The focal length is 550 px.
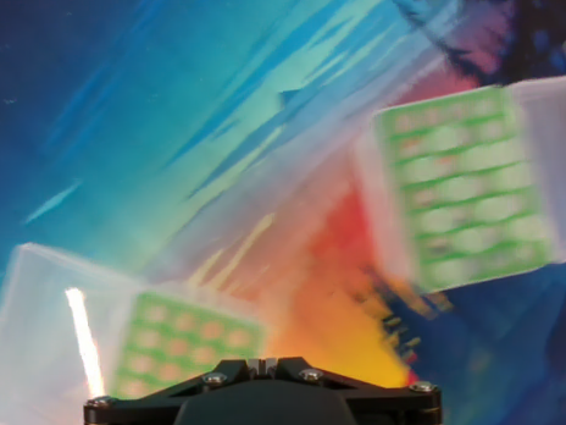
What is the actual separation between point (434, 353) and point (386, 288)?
0.238 feet

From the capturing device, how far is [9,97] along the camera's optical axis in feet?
1.604

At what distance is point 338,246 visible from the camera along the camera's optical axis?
0.498 metres

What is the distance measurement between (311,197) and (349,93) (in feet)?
0.329

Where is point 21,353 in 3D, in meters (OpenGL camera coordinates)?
(-0.229, -0.123, -0.477)

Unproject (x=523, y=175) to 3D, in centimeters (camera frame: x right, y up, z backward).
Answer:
(15.6, 2.4, -36.3)

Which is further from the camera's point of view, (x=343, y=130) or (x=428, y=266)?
(x=343, y=130)

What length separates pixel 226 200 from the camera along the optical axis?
0.495m

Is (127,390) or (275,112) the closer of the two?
(127,390)

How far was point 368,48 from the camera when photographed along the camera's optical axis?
506 millimetres

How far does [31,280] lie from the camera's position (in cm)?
48.2

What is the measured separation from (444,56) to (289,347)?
29.8cm

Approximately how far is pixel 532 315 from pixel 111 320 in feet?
1.240

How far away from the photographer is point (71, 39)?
49.4cm

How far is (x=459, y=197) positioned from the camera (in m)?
0.359

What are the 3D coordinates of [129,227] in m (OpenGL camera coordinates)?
(-0.137, -0.014, -0.489)

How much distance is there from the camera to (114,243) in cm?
48.8

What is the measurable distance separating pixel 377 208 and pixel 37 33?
34.2 centimetres

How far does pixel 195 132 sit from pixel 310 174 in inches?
4.33

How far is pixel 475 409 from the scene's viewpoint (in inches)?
19.69

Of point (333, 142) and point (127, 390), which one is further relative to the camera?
point (333, 142)
